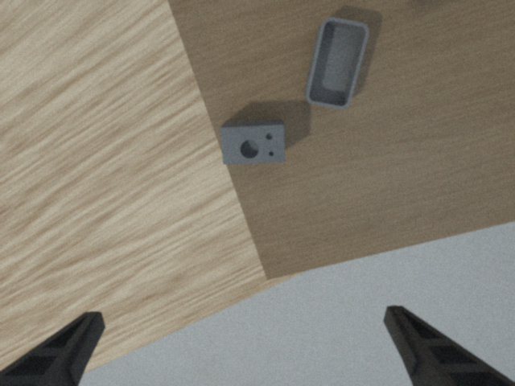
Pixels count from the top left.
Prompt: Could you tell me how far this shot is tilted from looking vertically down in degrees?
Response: 21

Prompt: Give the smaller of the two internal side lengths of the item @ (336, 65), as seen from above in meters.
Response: 0.038

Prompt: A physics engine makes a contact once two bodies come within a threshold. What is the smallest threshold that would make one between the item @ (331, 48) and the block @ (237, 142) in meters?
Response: 0.031

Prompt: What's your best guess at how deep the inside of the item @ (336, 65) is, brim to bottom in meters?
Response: 0.023

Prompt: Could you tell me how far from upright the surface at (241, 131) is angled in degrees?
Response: 89

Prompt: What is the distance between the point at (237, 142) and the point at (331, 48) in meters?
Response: 0.132

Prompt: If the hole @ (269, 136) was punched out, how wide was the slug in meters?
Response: 0.007

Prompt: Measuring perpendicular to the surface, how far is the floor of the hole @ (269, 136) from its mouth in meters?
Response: 0.005

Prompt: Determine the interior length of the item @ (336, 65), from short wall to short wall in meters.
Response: 0.070

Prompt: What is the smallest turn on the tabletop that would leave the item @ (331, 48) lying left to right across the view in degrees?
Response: 80

